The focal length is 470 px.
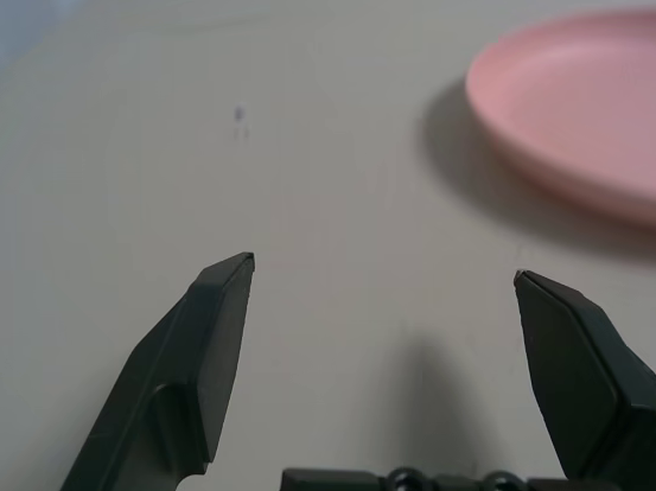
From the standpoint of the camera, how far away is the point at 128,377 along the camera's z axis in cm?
7.9

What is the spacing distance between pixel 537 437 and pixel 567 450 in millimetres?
50

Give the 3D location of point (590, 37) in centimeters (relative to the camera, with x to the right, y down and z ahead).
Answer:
(15.8, -12.6, 27.7)

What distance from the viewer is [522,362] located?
0.154 metres

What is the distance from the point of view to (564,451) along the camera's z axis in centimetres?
9.2

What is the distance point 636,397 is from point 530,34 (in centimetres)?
25.2

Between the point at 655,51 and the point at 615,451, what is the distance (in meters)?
0.278

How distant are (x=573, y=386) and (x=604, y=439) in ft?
0.044

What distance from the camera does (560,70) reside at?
0.873ft

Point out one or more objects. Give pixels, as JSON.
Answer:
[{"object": "pink plate", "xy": [613, 109]}]

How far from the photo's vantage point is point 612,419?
0.254 feet

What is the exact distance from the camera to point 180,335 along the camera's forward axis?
0.289 ft

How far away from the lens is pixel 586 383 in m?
0.086

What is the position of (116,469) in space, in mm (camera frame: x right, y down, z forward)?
(-29, 31, 65)

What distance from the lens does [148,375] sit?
0.261 ft
